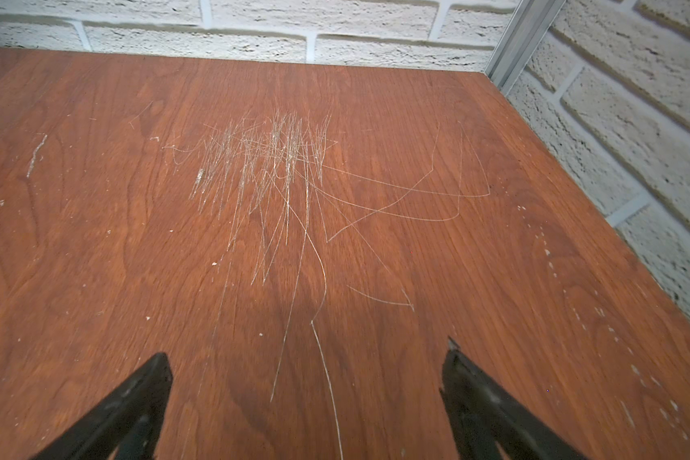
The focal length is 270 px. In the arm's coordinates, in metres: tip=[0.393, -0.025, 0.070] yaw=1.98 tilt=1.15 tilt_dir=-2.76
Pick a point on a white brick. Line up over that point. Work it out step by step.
White brick: pixel (596, 175)
Where the gripper would land: (305, 401)
Offset right in the picture ≈ 0.314 m
Offset up in the picture ≈ 0.204 m
Picture right, in the arm's axes = (cos(yaw), sin(yaw)) = (cos(1.98), sin(1.98)) = (-0.398, 0.917)
Picture up, in the arm's axes = (-sin(yaw), cos(yaw)) = (-0.917, -0.398)
Move = offset right * picture right + offset up * picture up = 0.314 * (-0.398, 0.917) + 0.204 * (-0.917, -0.398) = (-0.312, 0.207) m
Target = tip + move = (0.393, -0.025) + (-0.312, 0.207) = (0.081, 0.182) m
Distance to move = sqrt((-0.312)^2 + 0.207^2) = 0.374 m
Lined up before the move (within 0.02 m)? 0.374 >= 0.02, so no
